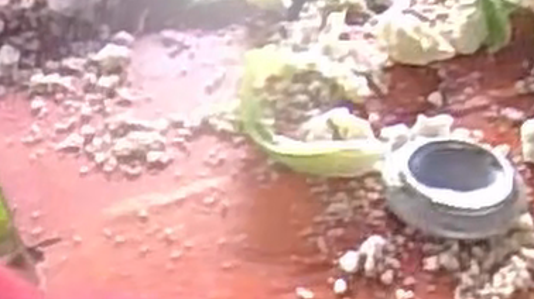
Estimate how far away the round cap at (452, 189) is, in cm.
48.4
